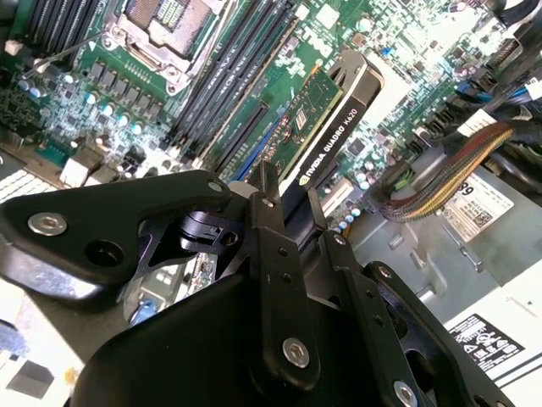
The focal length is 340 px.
| distance camera to the gpu at x=326, y=136 | 6 in. |
| the spot at x=287, y=298 distance from viewpoint | 3 in. |
| camera-to-spot at x=351, y=169 distance | 12 in. |
| nearer of the spot at x=14, y=372 and the spot at x=212, y=229 | The spot at x=212, y=229. |
| measured depth of the spot at x=485, y=361 | 8 in. |
| depth of the spot at x=295, y=38 | 10 in. |
